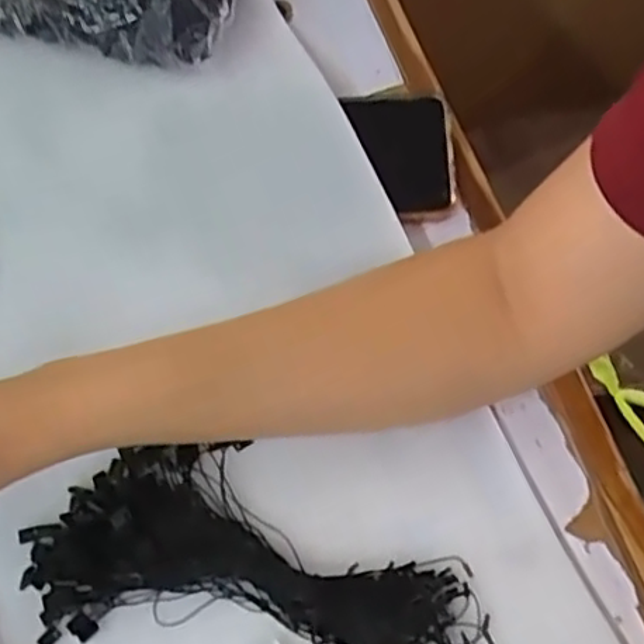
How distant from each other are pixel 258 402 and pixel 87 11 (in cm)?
26.0

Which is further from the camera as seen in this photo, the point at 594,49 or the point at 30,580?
the point at 594,49

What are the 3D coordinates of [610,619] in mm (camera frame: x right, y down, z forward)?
(130, 134, 359)

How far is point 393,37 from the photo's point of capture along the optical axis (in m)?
0.512

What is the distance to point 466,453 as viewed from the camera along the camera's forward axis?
382 mm

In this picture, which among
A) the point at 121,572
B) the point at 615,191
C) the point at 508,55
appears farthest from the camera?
the point at 508,55

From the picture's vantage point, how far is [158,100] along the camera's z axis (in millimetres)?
463

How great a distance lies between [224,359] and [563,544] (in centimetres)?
17.8

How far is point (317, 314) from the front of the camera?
356 millimetres

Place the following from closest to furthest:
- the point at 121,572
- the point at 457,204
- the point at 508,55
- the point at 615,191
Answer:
the point at 615,191, the point at 121,572, the point at 457,204, the point at 508,55

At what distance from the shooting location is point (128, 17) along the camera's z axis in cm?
46.7

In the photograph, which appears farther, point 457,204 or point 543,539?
point 457,204

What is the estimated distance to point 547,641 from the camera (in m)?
0.353

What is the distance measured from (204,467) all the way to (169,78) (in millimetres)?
219

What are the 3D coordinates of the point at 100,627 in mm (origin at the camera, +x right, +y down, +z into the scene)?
(-102, 142, 363)

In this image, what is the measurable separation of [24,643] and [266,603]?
0.373ft

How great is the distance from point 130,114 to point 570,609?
13.87 inches

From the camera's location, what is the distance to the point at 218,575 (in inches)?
14.38

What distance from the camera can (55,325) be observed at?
0.471 meters

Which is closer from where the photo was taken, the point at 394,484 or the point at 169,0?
the point at 394,484

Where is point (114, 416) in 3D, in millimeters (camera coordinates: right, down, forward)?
(-85, 39, 327)

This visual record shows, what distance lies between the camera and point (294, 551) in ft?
1.214

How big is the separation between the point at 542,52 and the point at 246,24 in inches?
29.44
